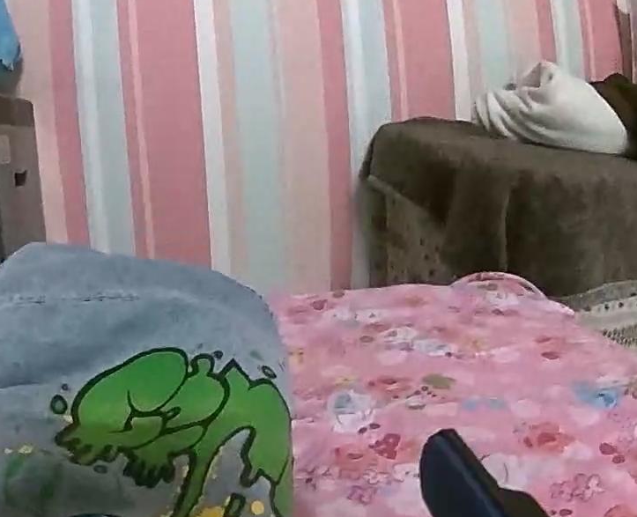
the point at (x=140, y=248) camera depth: 103.0 cm.
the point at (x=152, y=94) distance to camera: 96.5 cm.
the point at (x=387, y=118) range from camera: 107.9 cm.
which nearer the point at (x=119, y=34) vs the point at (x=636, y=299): The point at (x=636, y=299).
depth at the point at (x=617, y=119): 82.5 cm.
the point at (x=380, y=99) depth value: 106.7 cm.
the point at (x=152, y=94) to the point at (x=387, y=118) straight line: 46.9 cm.
